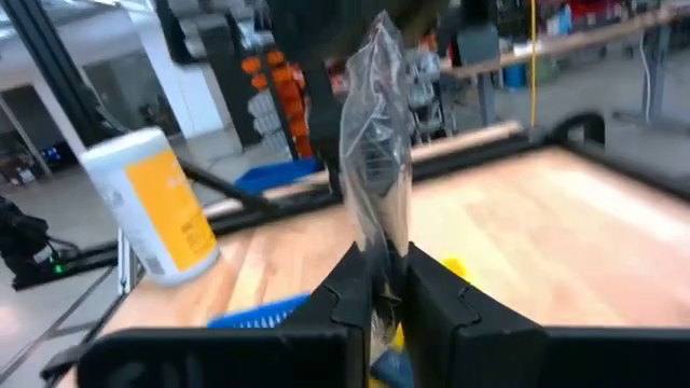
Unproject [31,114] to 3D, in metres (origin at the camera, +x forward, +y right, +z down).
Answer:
(4.339, -3.950, -1.025)

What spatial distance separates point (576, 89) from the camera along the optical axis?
3558 mm

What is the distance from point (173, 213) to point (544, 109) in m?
3.63

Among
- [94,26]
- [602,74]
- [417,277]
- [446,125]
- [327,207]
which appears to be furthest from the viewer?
[94,26]

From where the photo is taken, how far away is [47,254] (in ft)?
2.13

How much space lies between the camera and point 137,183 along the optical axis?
44.9 cm

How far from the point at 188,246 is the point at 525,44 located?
2.23 meters

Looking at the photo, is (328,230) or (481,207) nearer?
(481,207)

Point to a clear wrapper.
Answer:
[377,253]

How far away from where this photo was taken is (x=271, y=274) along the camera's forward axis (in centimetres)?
47.2

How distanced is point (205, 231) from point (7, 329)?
2.73m

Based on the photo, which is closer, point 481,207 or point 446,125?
point 481,207

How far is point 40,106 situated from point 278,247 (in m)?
5.48

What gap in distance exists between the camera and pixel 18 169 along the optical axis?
4.45 m

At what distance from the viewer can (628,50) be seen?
13.629ft

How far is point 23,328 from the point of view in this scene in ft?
7.25

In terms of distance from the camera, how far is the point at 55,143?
177.90 inches

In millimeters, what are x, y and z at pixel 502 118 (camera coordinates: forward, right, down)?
(3346, 1500, -755)
